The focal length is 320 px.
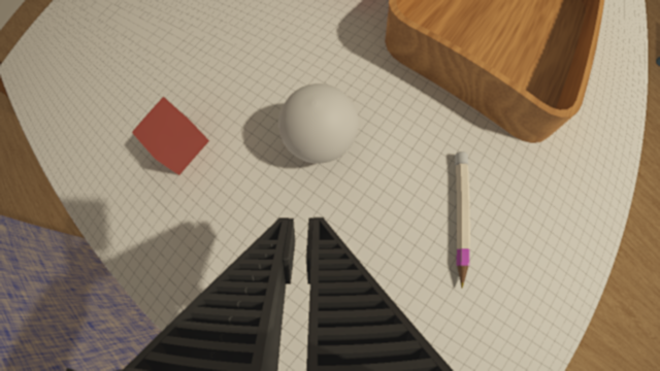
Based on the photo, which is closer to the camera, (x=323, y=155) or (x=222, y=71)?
(x=323, y=155)

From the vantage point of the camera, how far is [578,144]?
237 mm

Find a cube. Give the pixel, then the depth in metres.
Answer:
(170, 136), 0.220 metres

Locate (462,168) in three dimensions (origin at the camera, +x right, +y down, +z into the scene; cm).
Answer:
(9.9, -1.3, 22.9)

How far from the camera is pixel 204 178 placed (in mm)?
251

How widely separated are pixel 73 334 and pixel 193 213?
51.5cm

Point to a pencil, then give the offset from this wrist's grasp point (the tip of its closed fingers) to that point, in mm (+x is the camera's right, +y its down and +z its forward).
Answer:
(462,215), offset (107, 3, 83)

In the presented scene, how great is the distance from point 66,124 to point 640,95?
2.232 ft

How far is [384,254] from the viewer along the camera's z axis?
0.737 feet

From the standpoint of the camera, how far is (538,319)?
0.20m

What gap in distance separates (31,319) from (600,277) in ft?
2.65

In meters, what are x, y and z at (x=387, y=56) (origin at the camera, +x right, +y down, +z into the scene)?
(0.052, -0.117, 0.273)

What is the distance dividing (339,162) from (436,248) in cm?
9.7

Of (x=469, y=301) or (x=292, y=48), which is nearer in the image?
(x=469, y=301)

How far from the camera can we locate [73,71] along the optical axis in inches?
12.16

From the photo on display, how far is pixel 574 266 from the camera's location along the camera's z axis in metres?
0.21

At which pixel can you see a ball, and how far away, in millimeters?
(318,123), 198 millimeters

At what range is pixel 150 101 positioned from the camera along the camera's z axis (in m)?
0.28

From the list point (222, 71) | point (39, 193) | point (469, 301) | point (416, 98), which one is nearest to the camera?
point (469, 301)

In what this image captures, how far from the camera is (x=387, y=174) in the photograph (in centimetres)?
24.1
